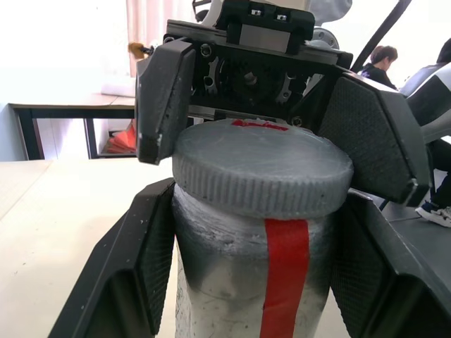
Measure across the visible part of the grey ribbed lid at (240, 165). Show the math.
Actual size: about 4.5 cm
Edge pixels: (173, 154), (349, 184)
Size in the image = sqrt((349 - 173)^2 + (184 - 154)^2) = 179 px
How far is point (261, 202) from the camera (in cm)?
6.1
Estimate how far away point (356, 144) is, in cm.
7.7
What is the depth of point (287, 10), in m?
0.106
